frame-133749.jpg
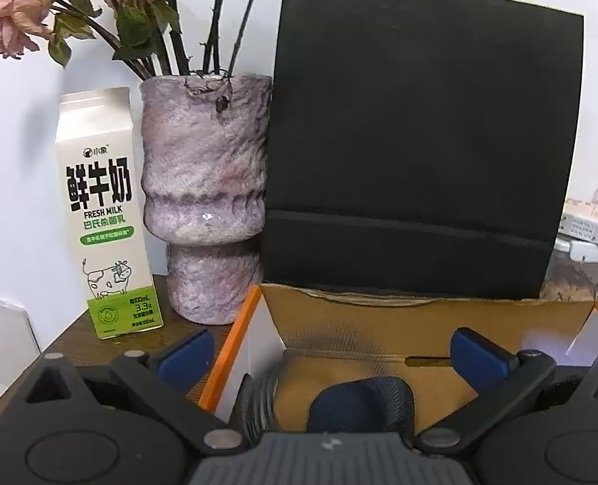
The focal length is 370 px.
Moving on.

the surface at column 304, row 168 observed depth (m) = 0.29
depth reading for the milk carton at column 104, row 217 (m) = 0.29
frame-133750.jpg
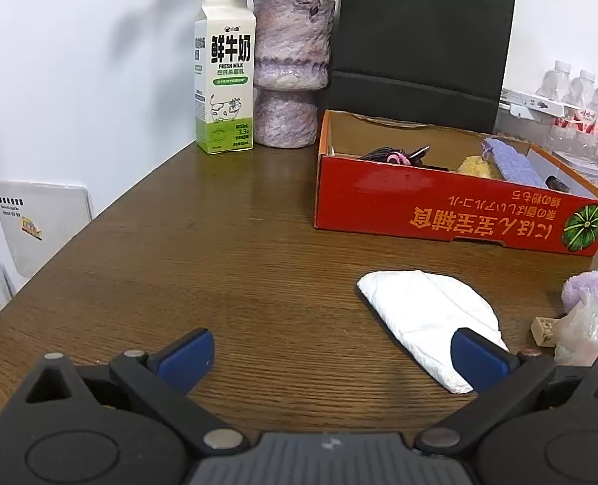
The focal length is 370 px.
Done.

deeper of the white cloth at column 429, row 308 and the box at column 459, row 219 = box
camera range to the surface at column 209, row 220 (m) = 0.35
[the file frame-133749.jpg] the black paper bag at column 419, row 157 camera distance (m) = 0.27
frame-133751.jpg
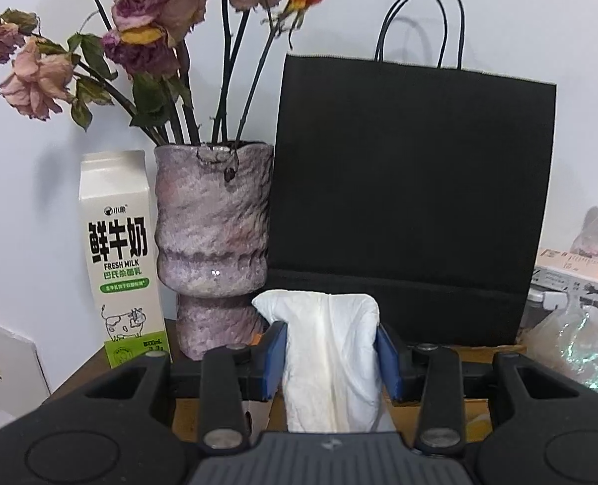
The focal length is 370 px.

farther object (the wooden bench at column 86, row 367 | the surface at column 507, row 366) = wooden bench at column 86, row 367
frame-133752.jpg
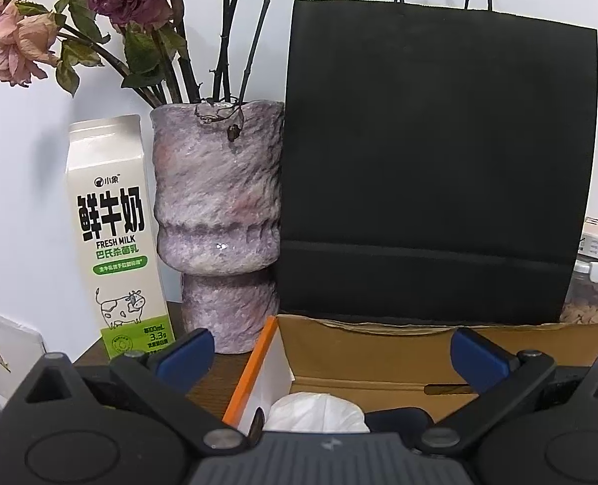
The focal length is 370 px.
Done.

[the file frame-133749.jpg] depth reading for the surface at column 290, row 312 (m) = 0.31
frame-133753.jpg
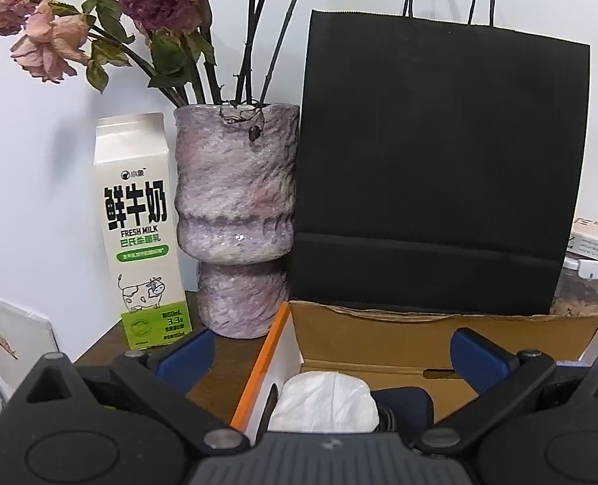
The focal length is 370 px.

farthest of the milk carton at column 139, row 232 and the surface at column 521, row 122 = milk carton at column 139, row 232
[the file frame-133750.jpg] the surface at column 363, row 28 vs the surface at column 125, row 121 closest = surface at column 363, row 28
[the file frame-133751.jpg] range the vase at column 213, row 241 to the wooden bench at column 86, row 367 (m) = 0.23
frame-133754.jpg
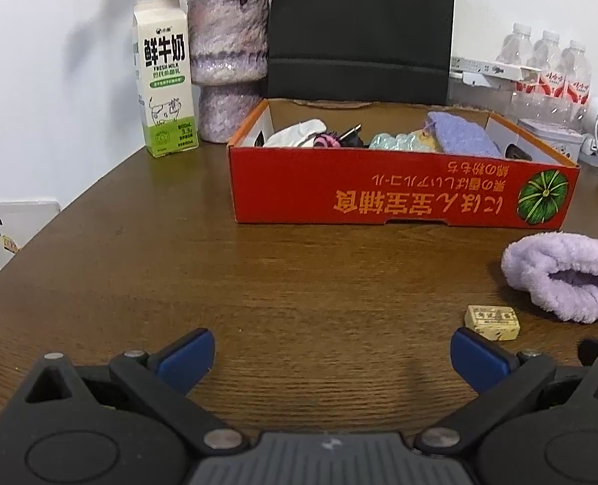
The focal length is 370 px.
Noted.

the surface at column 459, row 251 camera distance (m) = 0.28
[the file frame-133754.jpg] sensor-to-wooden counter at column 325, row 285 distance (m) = 0.25
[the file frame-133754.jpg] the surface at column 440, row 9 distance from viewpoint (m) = 0.40
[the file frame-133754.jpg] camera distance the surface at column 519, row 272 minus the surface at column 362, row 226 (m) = -0.10
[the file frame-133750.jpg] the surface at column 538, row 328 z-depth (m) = 0.22
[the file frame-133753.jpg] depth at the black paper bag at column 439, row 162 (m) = 0.29
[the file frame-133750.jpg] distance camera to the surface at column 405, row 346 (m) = 0.21
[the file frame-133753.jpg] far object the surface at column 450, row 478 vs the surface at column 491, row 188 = surface at column 491, row 188
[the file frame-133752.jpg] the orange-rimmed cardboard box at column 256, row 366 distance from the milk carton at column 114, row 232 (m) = 0.17
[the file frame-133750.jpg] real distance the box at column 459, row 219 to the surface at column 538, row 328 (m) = 0.13
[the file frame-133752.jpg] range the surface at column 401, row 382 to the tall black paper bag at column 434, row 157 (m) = 0.19
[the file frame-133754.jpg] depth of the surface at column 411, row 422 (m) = 0.16
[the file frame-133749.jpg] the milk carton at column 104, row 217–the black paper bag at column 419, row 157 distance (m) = 0.27
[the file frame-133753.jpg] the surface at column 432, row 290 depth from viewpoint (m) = 0.32
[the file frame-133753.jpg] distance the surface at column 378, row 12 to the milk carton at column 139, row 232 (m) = 0.34
